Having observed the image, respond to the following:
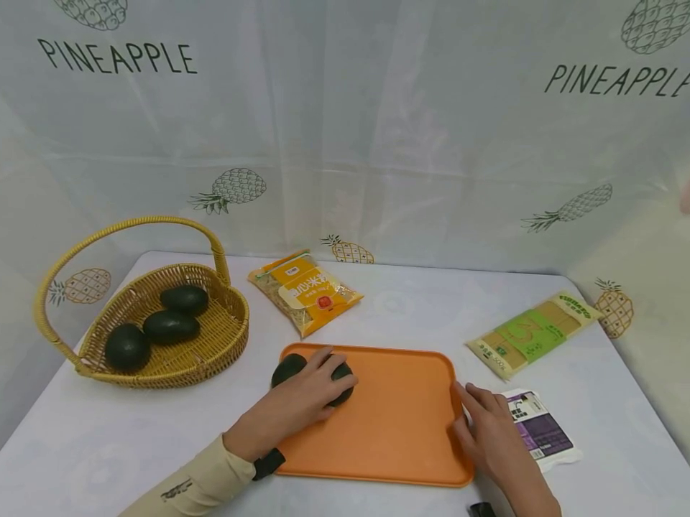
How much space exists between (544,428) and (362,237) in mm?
470

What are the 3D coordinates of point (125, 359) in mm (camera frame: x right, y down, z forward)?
(-351, 178, 512)

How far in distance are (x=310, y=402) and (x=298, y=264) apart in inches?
14.28

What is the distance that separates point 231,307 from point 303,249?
0.718 ft

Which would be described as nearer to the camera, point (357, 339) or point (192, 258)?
point (357, 339)

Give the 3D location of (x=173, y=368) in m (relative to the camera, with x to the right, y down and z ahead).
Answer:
(-0.290, 0.206, 0.544)

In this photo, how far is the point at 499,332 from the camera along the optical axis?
619 mm

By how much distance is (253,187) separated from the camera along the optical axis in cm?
58.3

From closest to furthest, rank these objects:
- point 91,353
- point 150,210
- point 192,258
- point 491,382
point 91,353, point 491,382, point 150,210, point 192,258

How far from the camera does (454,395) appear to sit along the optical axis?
0.54 m

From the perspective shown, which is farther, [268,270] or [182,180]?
[268,270]

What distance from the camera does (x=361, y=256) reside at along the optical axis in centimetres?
75.6

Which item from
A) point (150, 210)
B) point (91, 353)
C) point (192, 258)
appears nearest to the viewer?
point (91, 353)

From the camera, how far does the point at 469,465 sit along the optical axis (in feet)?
1.54

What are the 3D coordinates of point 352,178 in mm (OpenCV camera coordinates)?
(12, -151, 557)

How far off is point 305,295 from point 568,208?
51.1 cm

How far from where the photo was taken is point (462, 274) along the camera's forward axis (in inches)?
30.54

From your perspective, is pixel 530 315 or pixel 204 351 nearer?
pixel 204 351

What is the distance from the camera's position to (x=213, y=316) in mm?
632

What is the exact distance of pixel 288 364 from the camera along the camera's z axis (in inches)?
20.96

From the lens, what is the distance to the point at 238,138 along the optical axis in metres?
0.50

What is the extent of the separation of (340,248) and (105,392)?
50.7 cm

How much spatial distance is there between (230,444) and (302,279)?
355mm
